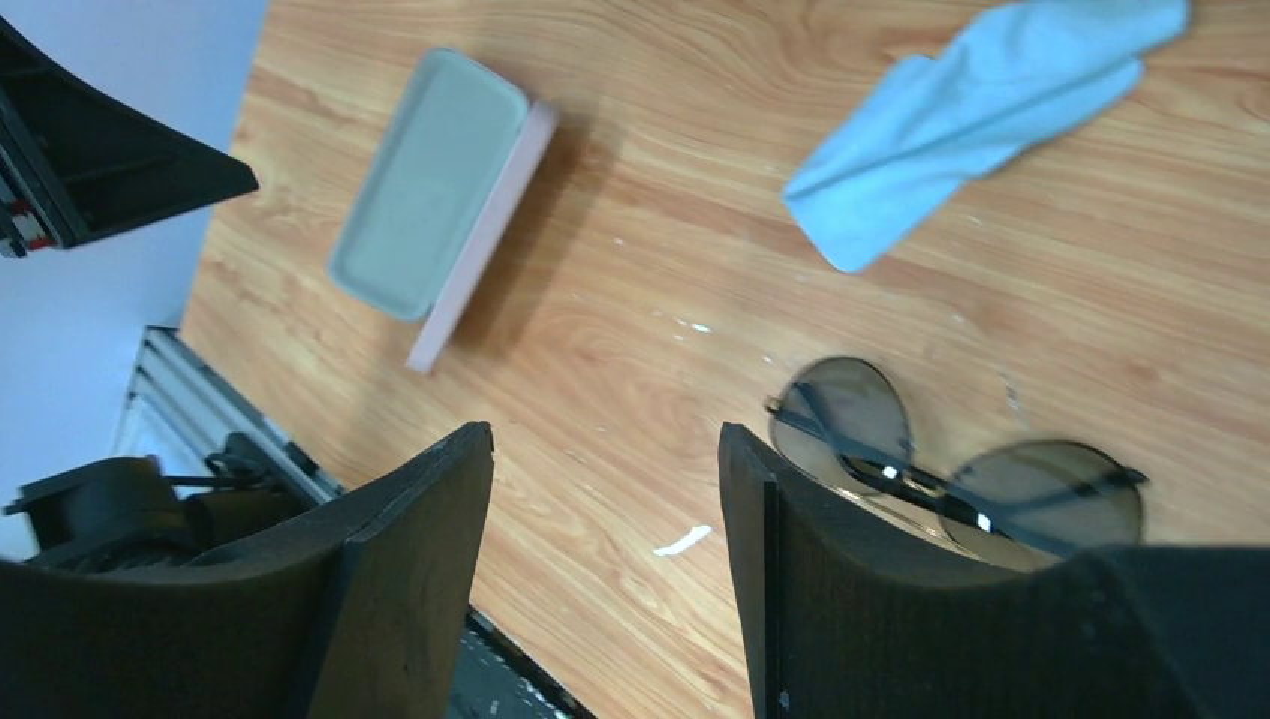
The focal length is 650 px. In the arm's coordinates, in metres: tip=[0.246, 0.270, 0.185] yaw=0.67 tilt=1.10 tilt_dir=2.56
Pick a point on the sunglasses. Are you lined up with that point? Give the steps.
Sunglasses: at (959, 480)
Spot straight below the gripper: (806, 444)
Gap right in the picture ~ 0.058 m
Gap up in the picture ~ -0.014 m
Picture right, in the arm's axes = (cos(yaw), sin(yaw)) = (cos(0.67), sin(0.67)) = (0.784, 0.621)
Picture up, in the arm's axes = (-sin(yaw), cos(yaw)) = (-0.621, 0.784)
Move = gap right * picture right + gap up * picture up = 0.058 * (0.784, 0.621) + (-0.014) * (-0.621, 0.784) = (0.054, 0.025) m
New position = tip + move = (0.246, 0.270) + (0.054, 0.025) = (0.300, 0.295) m
Length of the move = sqrt(0.054**2 + 0.025**2) = 0.060 m
Lined up (within 0.02 m)? 0.060 >= 0.02, so no
